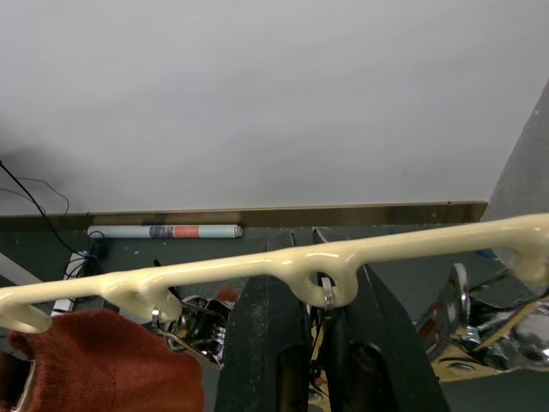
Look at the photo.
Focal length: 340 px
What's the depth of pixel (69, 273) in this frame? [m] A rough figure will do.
Estimated at 1.05 m.

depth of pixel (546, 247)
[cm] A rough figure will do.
Roughly 6 cm from the viewpoint.

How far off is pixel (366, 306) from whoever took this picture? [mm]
Close to 64 mm.

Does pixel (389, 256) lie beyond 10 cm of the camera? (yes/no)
no

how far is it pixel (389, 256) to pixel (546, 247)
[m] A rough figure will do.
About 0.03 m.

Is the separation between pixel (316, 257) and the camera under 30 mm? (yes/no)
no

